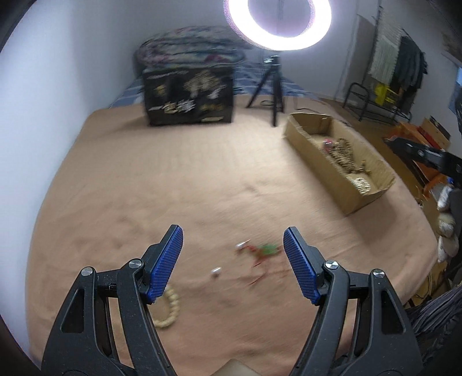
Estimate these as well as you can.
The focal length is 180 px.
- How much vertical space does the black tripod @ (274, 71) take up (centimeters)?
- about 17.5 cm
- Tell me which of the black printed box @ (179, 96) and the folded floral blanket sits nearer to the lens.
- the black printed box
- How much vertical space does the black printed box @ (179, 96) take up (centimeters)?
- about 13.2 cm
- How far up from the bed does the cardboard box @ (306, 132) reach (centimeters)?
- about 6.3 cm
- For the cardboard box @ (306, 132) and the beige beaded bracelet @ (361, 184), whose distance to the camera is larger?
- the cardboard box
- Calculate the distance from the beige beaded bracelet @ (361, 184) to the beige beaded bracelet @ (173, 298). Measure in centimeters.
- about 40.2 cm
